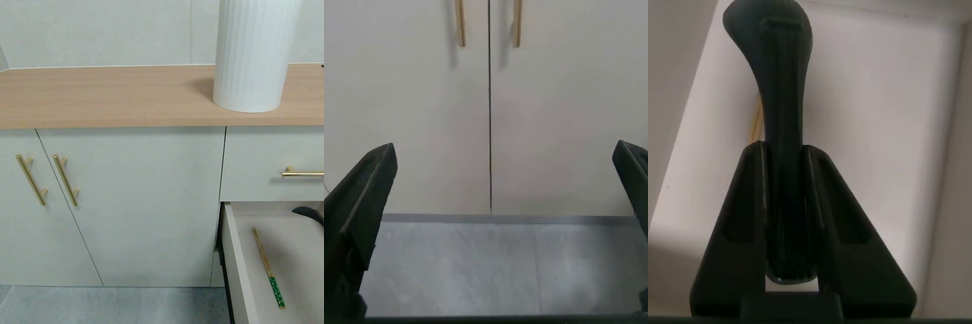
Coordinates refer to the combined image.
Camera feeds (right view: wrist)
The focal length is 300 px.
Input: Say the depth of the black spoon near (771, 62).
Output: about 0.138 m
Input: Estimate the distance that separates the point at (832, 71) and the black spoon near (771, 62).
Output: about 0.290 m
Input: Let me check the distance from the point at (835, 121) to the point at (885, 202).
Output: about 0.119 m
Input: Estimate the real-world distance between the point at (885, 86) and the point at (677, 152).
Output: about 0.288 m
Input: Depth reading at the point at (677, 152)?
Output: about 0.355 m
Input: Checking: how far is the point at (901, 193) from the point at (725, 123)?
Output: about 0.237 m
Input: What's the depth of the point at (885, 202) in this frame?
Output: about 0.379 m
